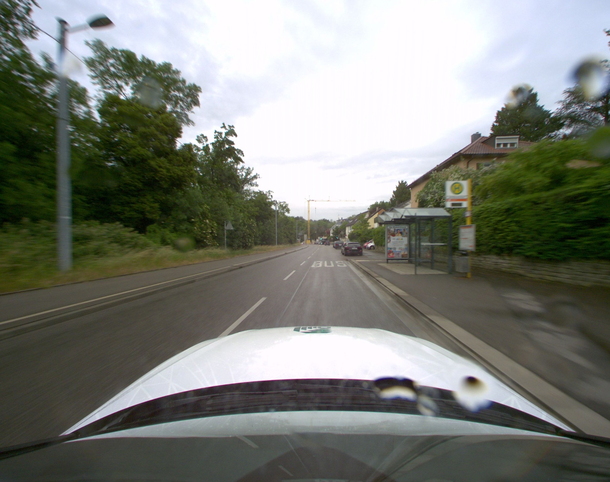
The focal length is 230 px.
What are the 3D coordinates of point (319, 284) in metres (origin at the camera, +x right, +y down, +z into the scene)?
(0.36, 1.56, 8.09)

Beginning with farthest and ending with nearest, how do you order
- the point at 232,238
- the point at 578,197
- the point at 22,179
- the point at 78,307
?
the point at 232,238 > the point at 22,179 > the point at 578,197 > the point at 78,307

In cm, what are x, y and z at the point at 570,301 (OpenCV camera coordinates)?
(541, 126, 473)

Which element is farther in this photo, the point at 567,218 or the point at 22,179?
the point at 22,179

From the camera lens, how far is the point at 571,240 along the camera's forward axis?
628 centimetres

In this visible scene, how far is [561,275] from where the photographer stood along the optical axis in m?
6.73

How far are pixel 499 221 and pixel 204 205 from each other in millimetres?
19682

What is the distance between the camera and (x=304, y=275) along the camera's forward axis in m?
10.3

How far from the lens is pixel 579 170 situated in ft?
25.7

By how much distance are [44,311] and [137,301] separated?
1.51 meters

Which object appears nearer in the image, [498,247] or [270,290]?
[270,290]

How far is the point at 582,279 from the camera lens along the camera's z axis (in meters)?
6.17

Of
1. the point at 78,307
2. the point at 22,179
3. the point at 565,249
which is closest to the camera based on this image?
the point at 78,307

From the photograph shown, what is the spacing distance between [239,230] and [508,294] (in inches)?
1009

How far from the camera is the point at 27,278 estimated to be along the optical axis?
6.39 meters

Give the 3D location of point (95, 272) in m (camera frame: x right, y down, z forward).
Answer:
(-7.80, 1.20, 8.34)

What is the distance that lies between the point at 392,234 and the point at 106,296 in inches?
507

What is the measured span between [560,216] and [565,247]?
935 millimetres

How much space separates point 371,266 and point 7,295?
1240 centimetres

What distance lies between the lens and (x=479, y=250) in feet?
33.3

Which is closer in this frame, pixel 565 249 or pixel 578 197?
pixel 578 197

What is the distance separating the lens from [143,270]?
10146 millimetres

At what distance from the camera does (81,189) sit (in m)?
15.3
